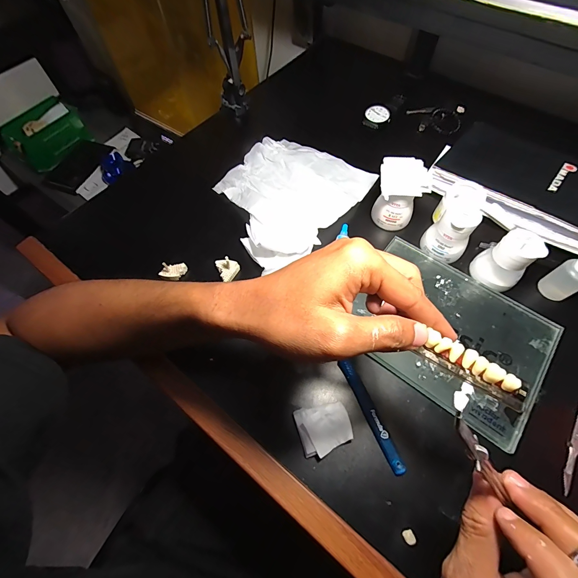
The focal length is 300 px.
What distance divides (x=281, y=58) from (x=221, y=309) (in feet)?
2.42

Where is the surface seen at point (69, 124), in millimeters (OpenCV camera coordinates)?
(-544, -408, 748)

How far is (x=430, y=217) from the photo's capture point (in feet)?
1.31

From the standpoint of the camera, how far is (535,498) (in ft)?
0.55

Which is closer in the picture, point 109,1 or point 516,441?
point 516,441

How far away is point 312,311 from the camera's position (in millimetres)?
167

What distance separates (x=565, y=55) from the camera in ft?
1.66

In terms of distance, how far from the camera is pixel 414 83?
57.7 cm

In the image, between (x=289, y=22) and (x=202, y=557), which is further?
(x=289, y=22)

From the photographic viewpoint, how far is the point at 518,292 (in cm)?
37.2

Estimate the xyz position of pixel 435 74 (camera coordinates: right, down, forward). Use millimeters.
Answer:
(273, -400, 563)

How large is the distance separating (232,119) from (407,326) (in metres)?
0.50

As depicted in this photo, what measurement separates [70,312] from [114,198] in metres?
0.28

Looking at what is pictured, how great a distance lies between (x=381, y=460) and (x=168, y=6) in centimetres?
68.4

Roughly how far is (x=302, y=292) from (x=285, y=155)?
335 millimetres

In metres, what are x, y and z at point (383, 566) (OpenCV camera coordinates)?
(0.074, 0.217, 0.236)

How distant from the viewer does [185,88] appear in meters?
0.60

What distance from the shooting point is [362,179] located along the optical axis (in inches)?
17.03

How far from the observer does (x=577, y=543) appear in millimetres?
148

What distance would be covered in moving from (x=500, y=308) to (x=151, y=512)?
558mm

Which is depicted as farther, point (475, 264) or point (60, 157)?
point (60, 157)

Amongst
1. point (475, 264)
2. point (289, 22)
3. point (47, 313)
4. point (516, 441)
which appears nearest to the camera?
point (47, 313)

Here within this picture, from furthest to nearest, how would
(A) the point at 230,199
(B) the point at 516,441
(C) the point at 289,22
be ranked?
(C) the point at 289,22
(A) the point at 230,199
(B) the point at 516,441
